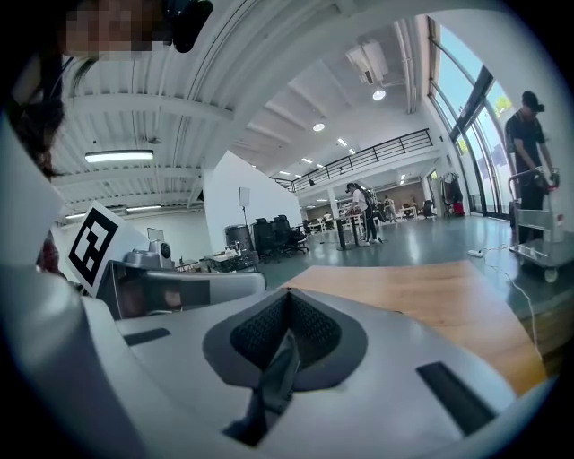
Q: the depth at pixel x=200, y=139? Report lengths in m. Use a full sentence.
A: Pixel x=200, y=139 appears at a camera distance of 1.947 metres.
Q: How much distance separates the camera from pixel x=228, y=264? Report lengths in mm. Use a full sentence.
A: Pixel x=228, y=264 lies at roughly 1481 millimetres from the camera.
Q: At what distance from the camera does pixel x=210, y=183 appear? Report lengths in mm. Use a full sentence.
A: In camera coordinates, pixel x=210, y=183 has a depth of 2769 millimetres.
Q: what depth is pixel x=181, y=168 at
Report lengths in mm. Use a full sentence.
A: Looking through the camera, pixel x=181, y=168 is about 2576 millimetres away.
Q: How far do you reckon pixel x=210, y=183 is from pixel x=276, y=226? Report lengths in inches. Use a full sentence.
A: Pixel x=210, y=183 and pixel x=276, y=226 are 82.7 inches apart.
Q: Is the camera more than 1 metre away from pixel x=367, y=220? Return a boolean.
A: True
